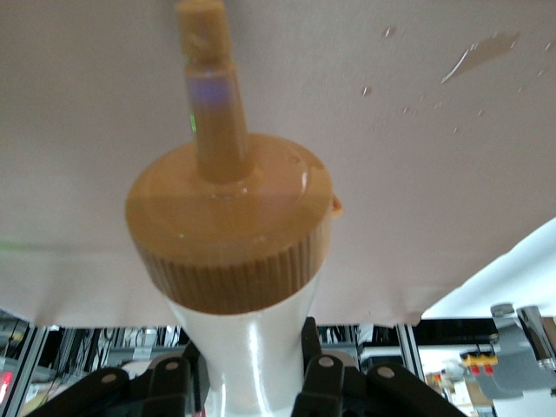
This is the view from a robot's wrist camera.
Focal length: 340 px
Input: Kindly provide the distance between the surface at 360,42 and the surface at 491,208. Use a full sentence.
Output: Between the surface at 360,42 and the surface at 491,208, the distance is 391 mm.
Input: Measure how far the surface at 177,43 and the surface at 298,48 are from each other. Use a full sentence.
Output: The real-world distance between the surface at 177,43 and the surface at 298,48 is approximately 108 mm.
Input: What's the distance from my viewpoint to the surface at 49,32? Use a full sentence.
Output: The surface at 49,32 is at a depth of 285 mm.
